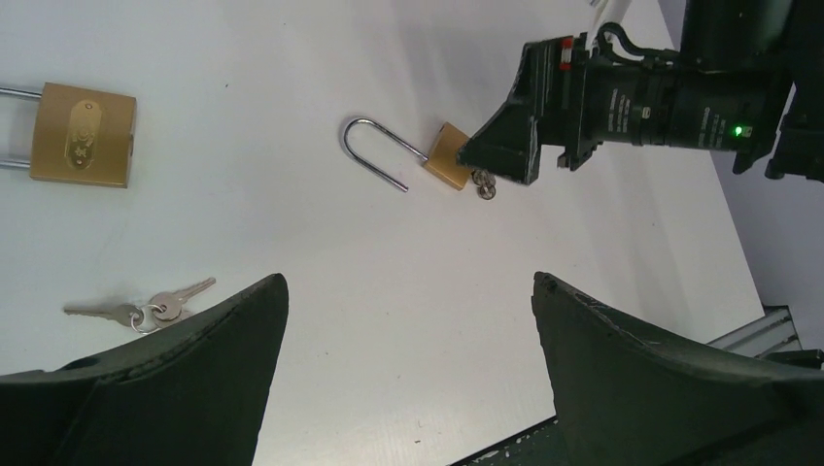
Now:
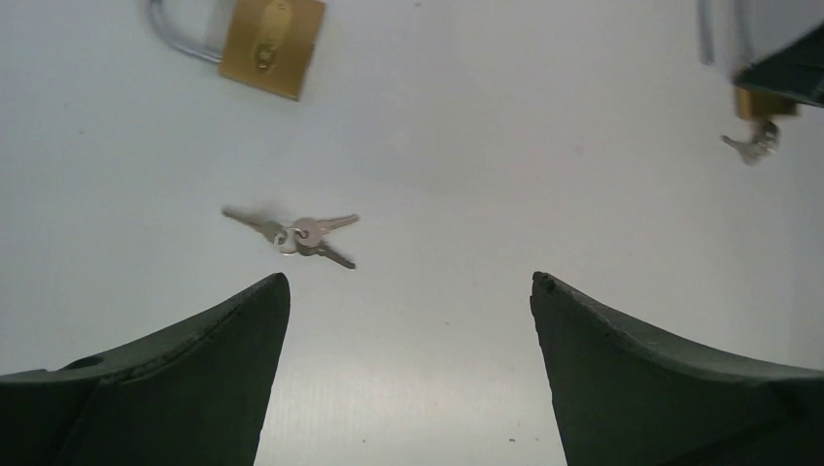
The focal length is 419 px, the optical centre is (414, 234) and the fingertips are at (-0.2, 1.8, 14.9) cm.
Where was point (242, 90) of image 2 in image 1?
[61, 189]
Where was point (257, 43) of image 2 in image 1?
[69, 142]
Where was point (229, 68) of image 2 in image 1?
[42, 170]
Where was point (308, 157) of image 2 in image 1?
[149, 237]
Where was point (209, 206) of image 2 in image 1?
[48, 306]
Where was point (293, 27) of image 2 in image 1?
[106, 123]
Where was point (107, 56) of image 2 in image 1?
out of view
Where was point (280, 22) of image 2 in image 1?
[90, 120]
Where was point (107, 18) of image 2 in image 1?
out of view
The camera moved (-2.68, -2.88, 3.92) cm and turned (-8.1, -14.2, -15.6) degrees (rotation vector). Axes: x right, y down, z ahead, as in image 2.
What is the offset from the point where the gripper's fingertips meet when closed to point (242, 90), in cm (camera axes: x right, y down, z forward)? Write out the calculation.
Same point in image 1: (61, 189)
Lens distortion: small
With the camera's turn undone = (61, 189) rotated by (8.1, 14.2, 15.6) degrees = (229, 69)
Shift in y = 69 − 90 = -21 px
Pixels from centre = 69 − 234 = -165 px
Depth = (focal length × move down − pixels from centre × move ahead) / shift = (419 × (-2.88) − (-165) × 3.92) / (-21) = (-1206.72 − (-646.8)) / (-21) = -559.92 / (-21) = 26.7 cm
Right of the camera = (x − centre x) × depth / focal length = (242 − 414) × 26.7 / 419 = -11.0 cm
Down from the camera = (y − centre y) × depth / focal length = (90 − 234) × 26.7 / 419 = -9.2 cm
From the fingertips = (right, down, depth) − fingertips = (-11.0, -9.2, 26.7) − (-0.2, 1.8, 14.9) = (-10.8, -11.0, 11.8) cm
Would the fingertips close on that exact spot? no
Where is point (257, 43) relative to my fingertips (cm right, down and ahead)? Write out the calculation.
Same point in image 1: (69, 142)
Lens distortion: small
With the camera's turn undone = (69, 142) rotated by (8.1, 14.2, 15.6) degrees = (242, 27)
Shift in y = 27 − 43 = -16 px
Pixels from centre = 27 − 234 = -207 px
Depth = (focal length × move down − pixels from centre × move ahead) / shift = (419 × (-2.88) − (-207) × 3.92) / (-16) = (-1206.72 − (-811.44)) / (-16) = -395.28 / (-16) = 24.7 cm
Right of the camera ≈ -9.3 cm
Down from the camera ≈ -11.4 cm
From the fingertips = (right, down, depth) − fingertips = (-9.3, -11.4, 24.7) − (-0.2, 1.8, 14.9) = (-9.1, -13.2, 9.8) cm
Would the fingertips close on that exact spot? no
